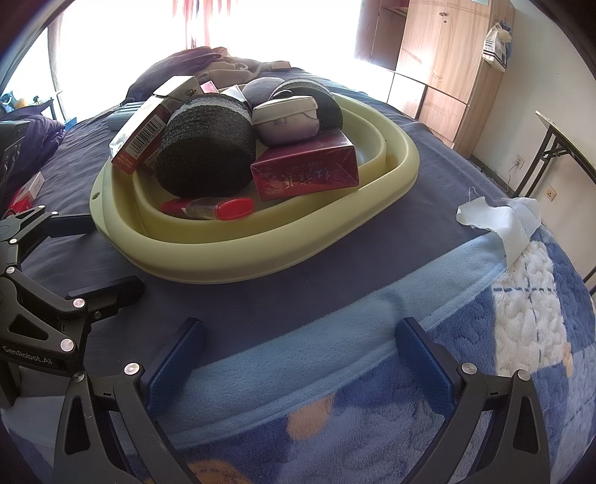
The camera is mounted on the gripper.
which one closer to camera, the spot at [488, 270] or the spot at [242, 376]?
[A] the spot at [242, 376] [B] the spot at [488, 270]
=> [A] the spot at [242, 376]
How far does the spot at [222, 266] lie from the point of view of this shot?
[A] 1.0 inches [B] 3.6 inches [C] 1.9 inches [D] 0.5 inches
=> [B] 3.6 inches
Is it the spot at [286, 426] or the spot at [437, 206] that's farther from the camera?
[A] the spot at [437, 206] [B] the spot at [286, 426]
=> [A] the spot at [437, 206]
I want to know how far the spot at [281, 149] is from the camera.
[A] 2.6 inches [B] 5.0 inches [C] 9.5 inches
=> [B] 5.0 inches
Determine the distance from the spot at [437, 206] to the spot at [488, 270].
[A] 4.8 inches [B] 2.7 inches
=> [B] 2.7 inches
Give me the depth of the spot at [337, 402].
[A] 3.2 inches [B] 4.7 inches [C] 2.2 inches
=> [A] 3.2 inches
What distance separates the spot at [222, 266] from the spot at [281, 149]?
[A] 1.6 inches [B] 3.1 inches
=> [B] 3.1 inches
